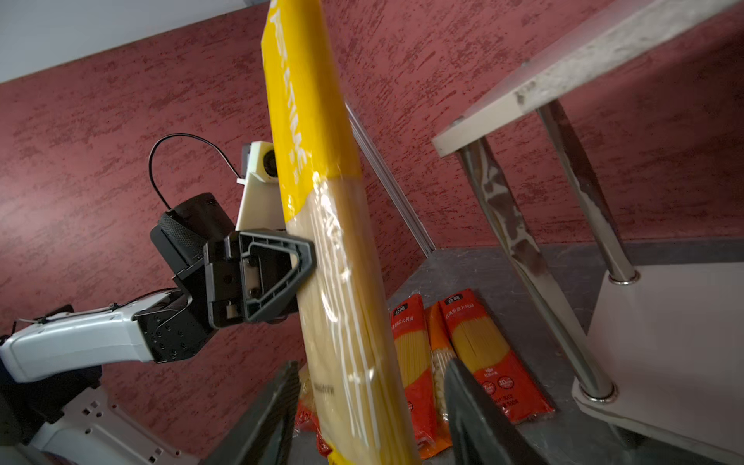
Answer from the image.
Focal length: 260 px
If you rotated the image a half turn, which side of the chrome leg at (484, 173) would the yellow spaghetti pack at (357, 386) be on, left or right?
right
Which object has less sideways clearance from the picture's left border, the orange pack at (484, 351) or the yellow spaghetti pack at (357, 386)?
the yellow spaghetti pack
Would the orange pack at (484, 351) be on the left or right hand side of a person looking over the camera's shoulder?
right
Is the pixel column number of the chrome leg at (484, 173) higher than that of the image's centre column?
yes
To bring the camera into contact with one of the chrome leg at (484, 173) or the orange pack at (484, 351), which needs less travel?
the chrome leg
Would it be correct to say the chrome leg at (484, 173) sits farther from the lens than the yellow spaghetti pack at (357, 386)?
yes
